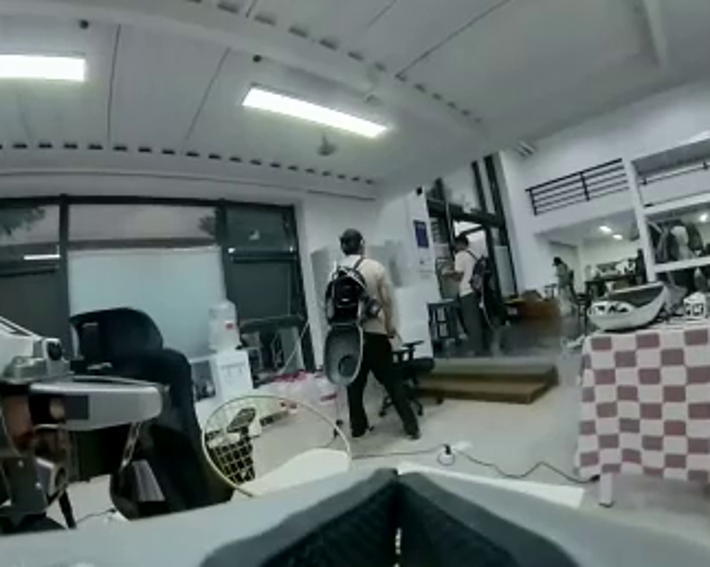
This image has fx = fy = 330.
Query: Point (x=530, y=183) nearer to the lens than point (x=260, y=47)?
Result: No
Query: How far away does point (x=438, y=60) sit from the point where this was shot, in meters? Number only.
Result: 2.37
Query: Which is nearest the camera out of point (x=434, y=458) and point (x=234, y=209)?
Result: point (x=434, y=458)
Query: Find out if point (x=658, y=401) is farther than 0.4 metres from the camera
Result: Yes
Query: Where along the depth axis is point (x=304, y=256), counting from the camera, in meters? Number only.
Result: 4.13
